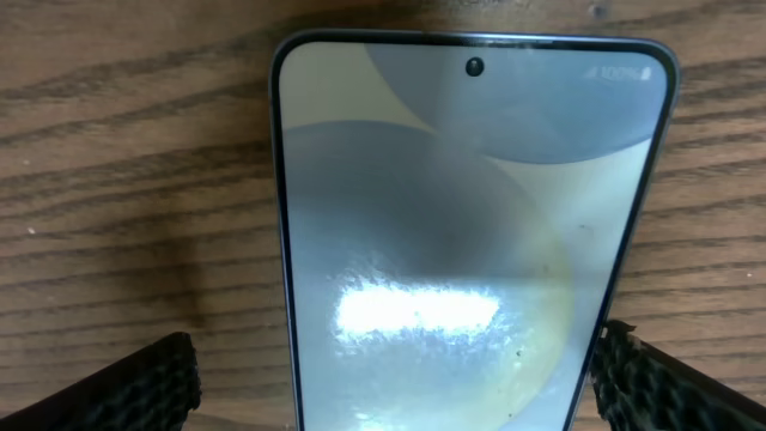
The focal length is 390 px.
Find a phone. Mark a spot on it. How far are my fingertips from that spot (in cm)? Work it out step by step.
Where the fingertips would meet: pixel (380, 354), depth ≈ 9.5 cm
Phone: pixel (467, 143), depth ≈ 7.5 cm
Ahead = object depth - fingertip depth = 7.5 - 9.5 = -2.0 cm
Right of the fingertips ≈ 1.7 cm
Down from the fingertips ≈ -4.8 cm
Distance = √(ahead² + right² + down²) = √((-2.0)² + 1.7² + (-4.8)²) = 5.5 cm
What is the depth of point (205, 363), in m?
0.083
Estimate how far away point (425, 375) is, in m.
0.099
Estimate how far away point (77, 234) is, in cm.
9.3
